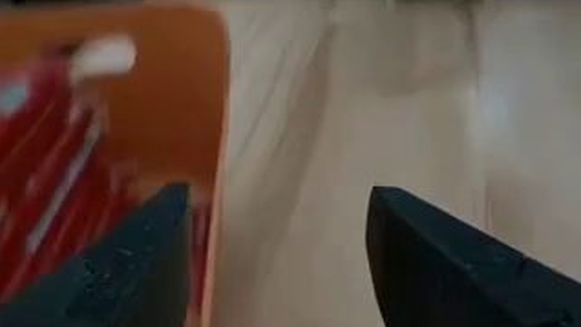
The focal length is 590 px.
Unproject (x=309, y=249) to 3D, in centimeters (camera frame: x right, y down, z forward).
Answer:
(0.9, 4.5, 32.0)

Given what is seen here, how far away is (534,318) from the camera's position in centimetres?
6.4

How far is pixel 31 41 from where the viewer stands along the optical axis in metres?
0.347

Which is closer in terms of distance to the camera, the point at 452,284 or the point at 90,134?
the point at 452,284

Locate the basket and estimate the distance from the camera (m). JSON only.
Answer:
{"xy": [203, 79], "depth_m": 0.348}

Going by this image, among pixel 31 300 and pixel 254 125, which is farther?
pixel 254 125

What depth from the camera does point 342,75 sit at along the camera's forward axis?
496mm

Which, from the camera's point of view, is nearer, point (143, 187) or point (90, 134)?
point (90, 134)

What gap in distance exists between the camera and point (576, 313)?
0.066 meters

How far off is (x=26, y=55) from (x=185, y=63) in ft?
0.328

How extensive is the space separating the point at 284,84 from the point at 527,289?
41.9cm

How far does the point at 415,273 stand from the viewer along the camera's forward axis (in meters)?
0.088

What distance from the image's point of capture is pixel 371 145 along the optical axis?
0.401 meters

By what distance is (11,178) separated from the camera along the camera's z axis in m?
0.218

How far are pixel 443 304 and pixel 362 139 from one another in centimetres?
33.1

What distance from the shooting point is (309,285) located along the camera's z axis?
0.980 ft

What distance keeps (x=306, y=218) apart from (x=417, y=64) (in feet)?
0.755

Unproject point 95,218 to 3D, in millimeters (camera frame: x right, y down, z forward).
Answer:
(-94, 26, 279)
